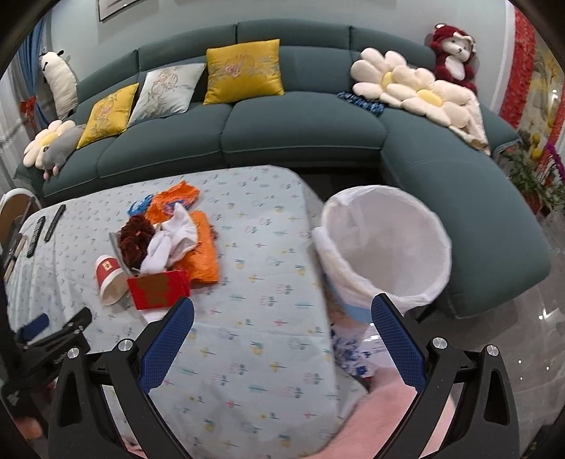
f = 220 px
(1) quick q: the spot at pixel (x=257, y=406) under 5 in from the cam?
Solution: no
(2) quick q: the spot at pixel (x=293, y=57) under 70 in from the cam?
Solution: yes
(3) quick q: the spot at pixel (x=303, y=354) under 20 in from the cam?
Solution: yes
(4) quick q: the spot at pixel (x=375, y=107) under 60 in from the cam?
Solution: yes
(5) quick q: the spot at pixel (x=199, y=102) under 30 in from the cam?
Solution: no
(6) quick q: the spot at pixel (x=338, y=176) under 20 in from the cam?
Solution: no
